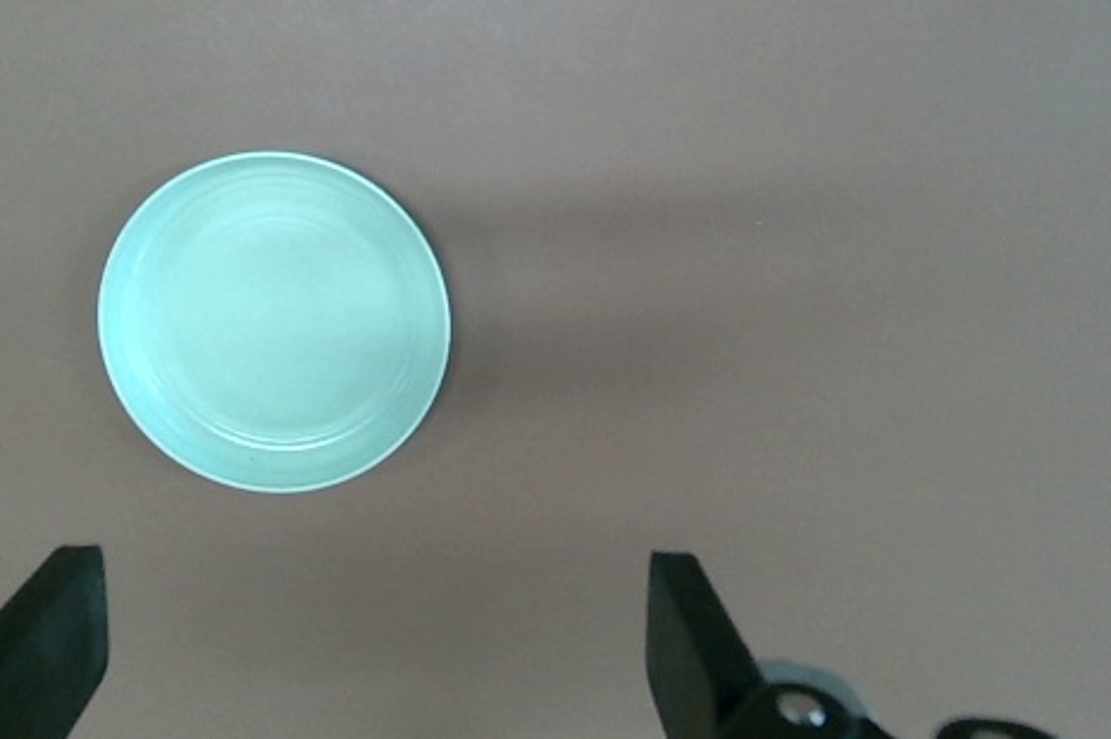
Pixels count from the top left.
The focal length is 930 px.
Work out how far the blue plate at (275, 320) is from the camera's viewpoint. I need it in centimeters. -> That's 53.8 centimeters.
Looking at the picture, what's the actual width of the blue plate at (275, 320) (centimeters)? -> That'd be about 19.8 centimeters.
